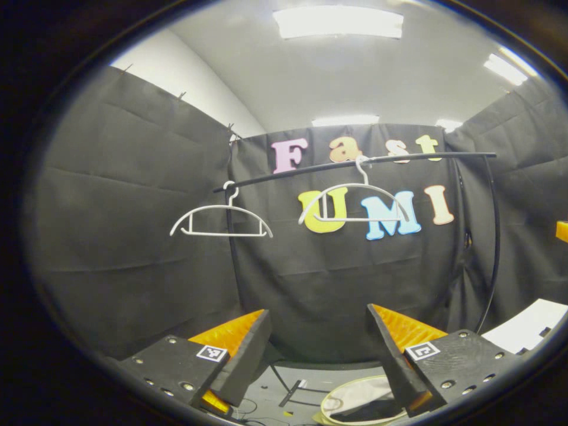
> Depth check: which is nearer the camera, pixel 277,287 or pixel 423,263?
pixel 423,263
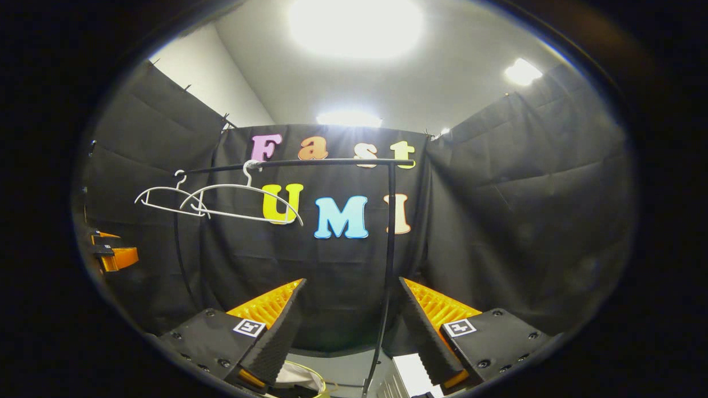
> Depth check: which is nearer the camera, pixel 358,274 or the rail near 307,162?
the rail near 307,162
